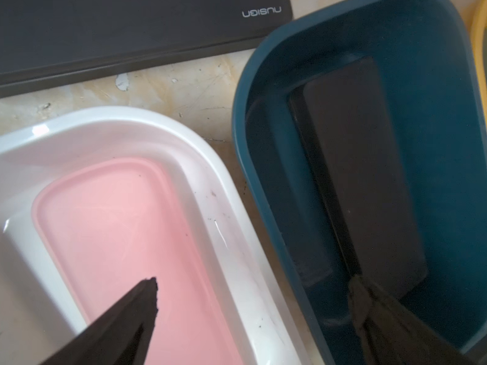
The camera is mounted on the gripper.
Please identify whether the pink case seen at (111, 224) or the black case seen at (29, 43) is farther from the gripper's fingertips.
the black case
For a robot that picked up the blue tub seen at (410, 31), which way would it carry it to reach the pink case seen at (111, 224), left or right in the frame?
left
Would the gripper's fingertips be past the blue tub seen at (410, 31) after a 250mm push forward?
yes
In the image, going from the blue tub seen at (410, 31) to the pink case seen at (111, 224), is the direction up or down?
down
